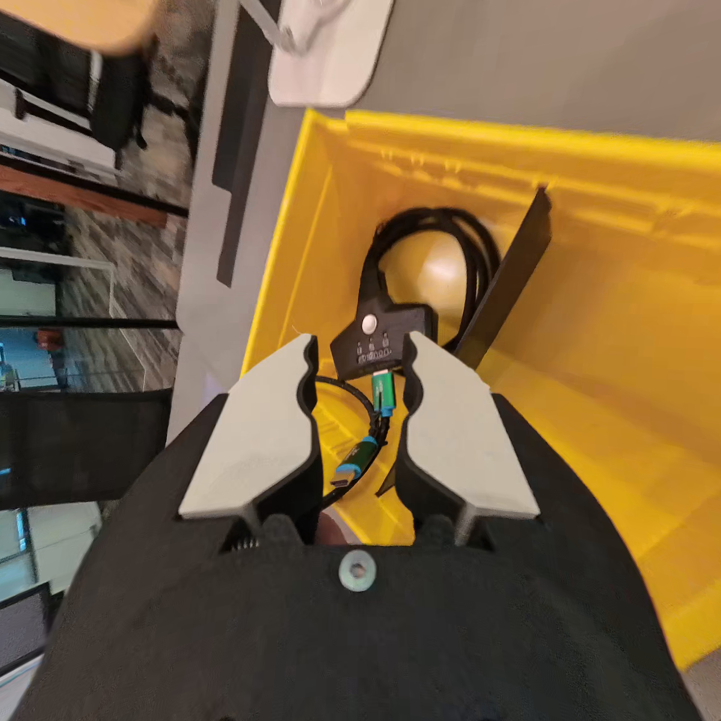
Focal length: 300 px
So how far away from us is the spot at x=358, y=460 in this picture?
About 0.184 m

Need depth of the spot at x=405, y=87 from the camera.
About 0.255 m

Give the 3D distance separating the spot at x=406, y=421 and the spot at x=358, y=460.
About 0.112 m

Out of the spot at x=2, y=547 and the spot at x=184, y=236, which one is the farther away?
The spot at x=2, y=547

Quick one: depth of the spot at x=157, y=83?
About 2.241 m

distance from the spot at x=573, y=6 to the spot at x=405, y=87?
About 0.117 m

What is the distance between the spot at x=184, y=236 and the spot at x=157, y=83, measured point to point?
About 1.214 m

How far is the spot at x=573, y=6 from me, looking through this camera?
About 0.181 m

